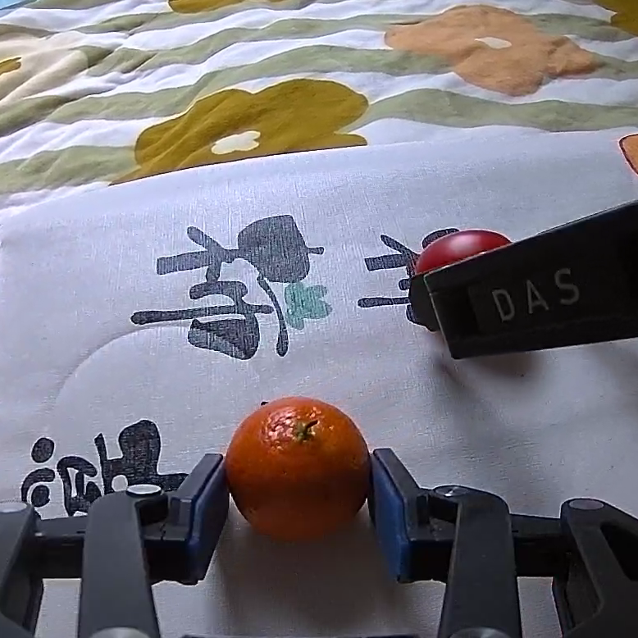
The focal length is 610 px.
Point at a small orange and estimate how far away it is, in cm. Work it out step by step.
Pixel: (298, 457)
Opposite edges: (225, 469), (369, 469)
Size in the image = 369 - 225 = 144 px
Physical size ≈ 3.3 cm
Distance = focal length * physical size / size in the image = 610 * 3.3 / 144 = 14.0 cm
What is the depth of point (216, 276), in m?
0.22
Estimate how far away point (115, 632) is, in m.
0.06
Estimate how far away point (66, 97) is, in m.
0.72
